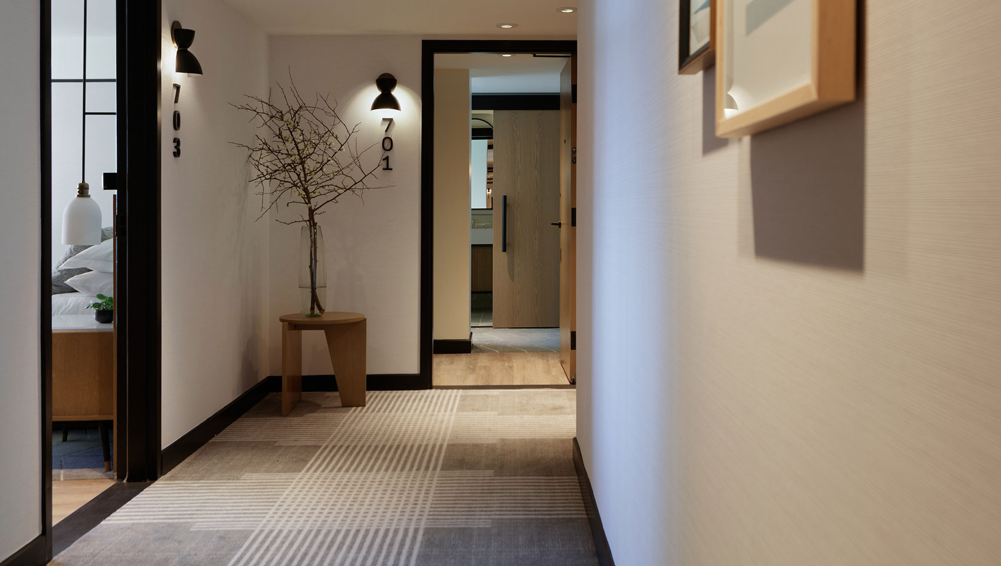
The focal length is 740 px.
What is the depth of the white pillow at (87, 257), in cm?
358.0
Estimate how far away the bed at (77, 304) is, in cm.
367.4
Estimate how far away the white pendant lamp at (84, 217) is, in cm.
329.5
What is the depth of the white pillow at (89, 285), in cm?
355.7
